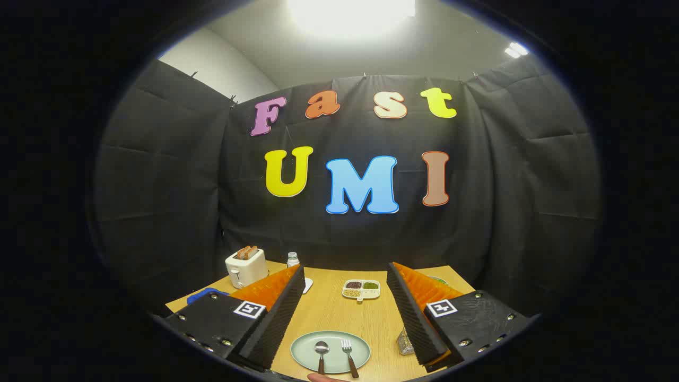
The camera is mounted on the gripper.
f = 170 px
> Work out how far the wooden table at (328, 310) is from the camera's viewpoint. Measure in cm. Roughly is fine.
52 centimetres.
> From this vantage point, how far off is the divided snack dish at (362, 289), in cm? Roughly is fine.
66 centimetres.
> Give the depth of the spot at (231, 289) relative to the camera. Measure in cm. Roughly is fine.
57 centimetres.
> Could you check if the small bottle at (292, 259) is closer to the camera than 30 centimetres?
No.
> How far off is the white toaster at (246, 268) from whoever took this picture, in cm? Roughly is fine.
59 centimetres.
> depth from camera for the spot at (230, 286)
Measure in cm. Roughly is fine.
60 centimetres.
